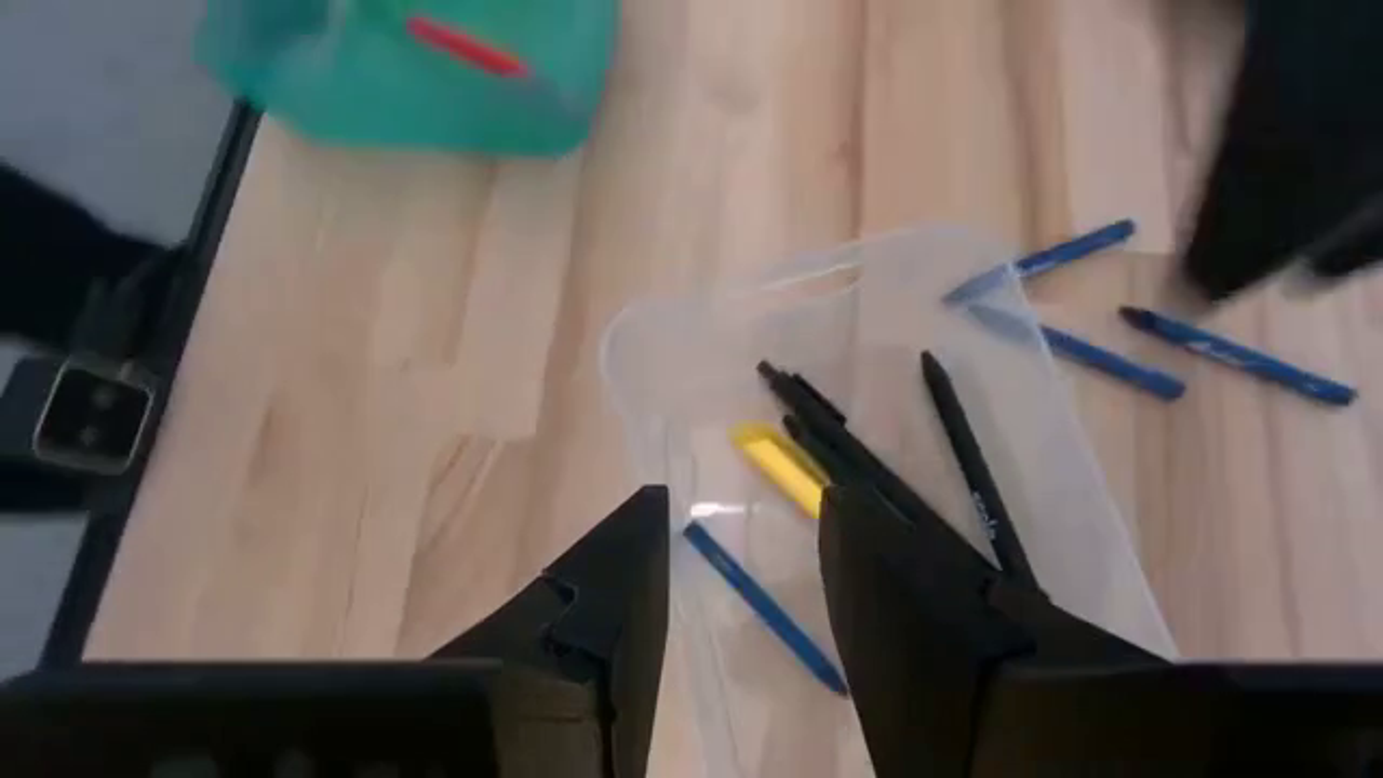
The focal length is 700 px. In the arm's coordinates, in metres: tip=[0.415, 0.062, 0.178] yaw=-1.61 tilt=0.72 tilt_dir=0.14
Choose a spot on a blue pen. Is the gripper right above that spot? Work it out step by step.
Blue pen: at (755, 606)
Going straight down, the gripper lands at: (780, 594)
Offset right in the image ≈ -0.010 m
Offset up in the image ≈ -0.005 m
Image right, in the arm's axes = (cos(yaw), sin(yaw)) = (cos(-1.61), sin(-1.61)) = (-0.039, -0.999)
Image up, in the arm's axes = (-sin(yaw), cos(yaw)) = (0.999, -0.039)
Move = offset right × image right + offset up × image up = -0.010 × (-0.039, -0.999) + (-0.005) × (0.999, -0.039) = (-0.005, 0.010) m
New position = tip + move = (0.415, 0.062) + (-0.005, 0.010) = (0.410, 0.072) m
Distance to move = √((-0.005)² + 0.010²) = 0.011 m
Lined up (within 0.02 m)? 0.011 < 0.02, so yes
